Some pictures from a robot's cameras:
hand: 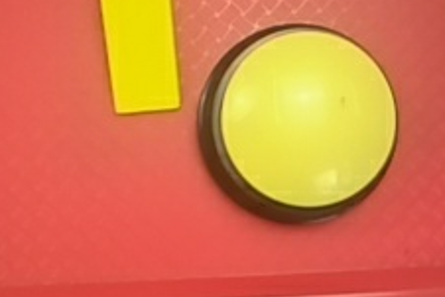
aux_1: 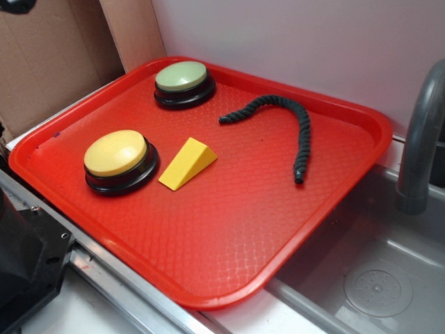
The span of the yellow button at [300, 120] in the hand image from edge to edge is 0.074 metres.
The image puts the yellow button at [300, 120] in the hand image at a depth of 0.263 metres.
